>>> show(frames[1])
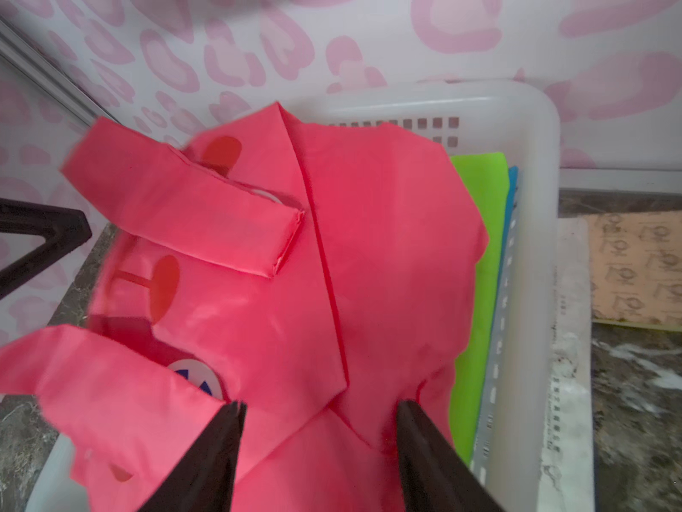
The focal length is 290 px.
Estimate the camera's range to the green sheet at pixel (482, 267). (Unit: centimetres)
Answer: ~14.6 centimeters
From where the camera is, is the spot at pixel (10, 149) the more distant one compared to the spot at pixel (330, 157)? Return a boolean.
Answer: True
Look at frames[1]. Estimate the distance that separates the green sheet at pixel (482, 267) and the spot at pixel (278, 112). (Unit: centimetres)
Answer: ~14.4 centimeters
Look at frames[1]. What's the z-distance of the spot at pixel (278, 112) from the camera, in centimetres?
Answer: ~18.0 centimeters
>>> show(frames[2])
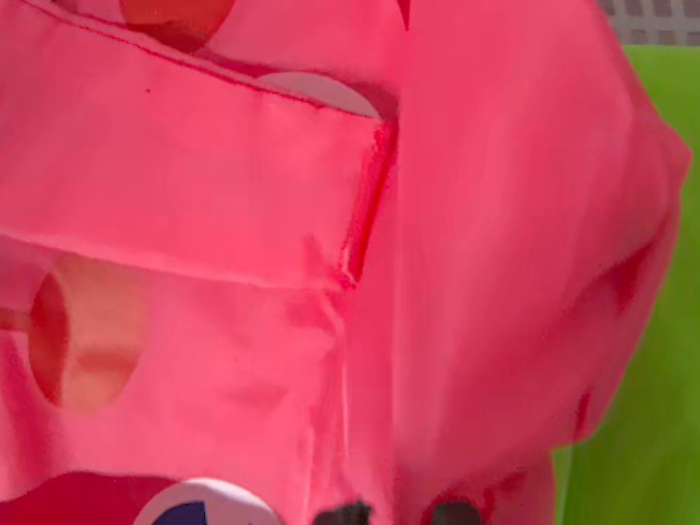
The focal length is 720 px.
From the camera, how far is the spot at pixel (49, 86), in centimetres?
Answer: ~18.5 centimeters
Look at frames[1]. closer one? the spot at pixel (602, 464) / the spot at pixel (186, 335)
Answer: The spot at pixel (186, 335)
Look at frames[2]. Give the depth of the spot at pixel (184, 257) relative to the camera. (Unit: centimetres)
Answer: ~16.5 centimeters
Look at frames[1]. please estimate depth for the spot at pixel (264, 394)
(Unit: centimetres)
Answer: ~12.9 centimeters
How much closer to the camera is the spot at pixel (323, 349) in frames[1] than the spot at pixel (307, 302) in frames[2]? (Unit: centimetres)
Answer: 2.3 centimeters
